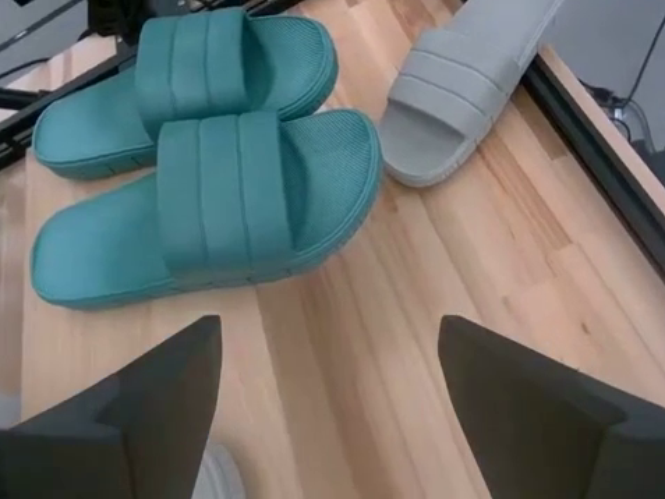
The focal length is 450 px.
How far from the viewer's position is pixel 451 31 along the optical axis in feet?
1.452

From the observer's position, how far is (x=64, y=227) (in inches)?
12.33

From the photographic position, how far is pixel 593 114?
0.422 m

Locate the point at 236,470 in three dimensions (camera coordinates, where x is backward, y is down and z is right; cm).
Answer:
(-23.3, 11.6, -5.1)

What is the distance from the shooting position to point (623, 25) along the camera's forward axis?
1449 millimetres

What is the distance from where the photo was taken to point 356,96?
0.509 metres

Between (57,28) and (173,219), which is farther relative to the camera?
(57,28)

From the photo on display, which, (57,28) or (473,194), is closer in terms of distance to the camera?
(473,194)

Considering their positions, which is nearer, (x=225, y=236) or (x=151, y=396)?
(x=151, y=396)

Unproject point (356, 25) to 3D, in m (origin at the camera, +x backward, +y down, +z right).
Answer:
(-0.549, -0.268, 0.027)

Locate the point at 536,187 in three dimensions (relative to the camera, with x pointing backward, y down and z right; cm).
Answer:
(-41.5, -5.4, 17.7)

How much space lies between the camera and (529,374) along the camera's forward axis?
3.08 inches

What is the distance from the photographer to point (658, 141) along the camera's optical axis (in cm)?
129.2

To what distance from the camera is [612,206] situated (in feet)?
1.285

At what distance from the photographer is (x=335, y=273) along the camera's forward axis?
436 mm

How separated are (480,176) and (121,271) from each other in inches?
12.62

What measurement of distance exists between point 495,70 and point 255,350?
31.2 cm

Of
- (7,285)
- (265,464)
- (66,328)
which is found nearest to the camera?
(265,464)

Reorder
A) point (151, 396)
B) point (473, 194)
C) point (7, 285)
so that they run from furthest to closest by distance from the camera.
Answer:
point (7, 285) → point (473, 194) → point (151, 396)

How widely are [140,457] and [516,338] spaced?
36.1 cm

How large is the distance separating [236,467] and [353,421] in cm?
16.2

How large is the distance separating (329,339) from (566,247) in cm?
21.3

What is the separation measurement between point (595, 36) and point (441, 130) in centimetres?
137.4
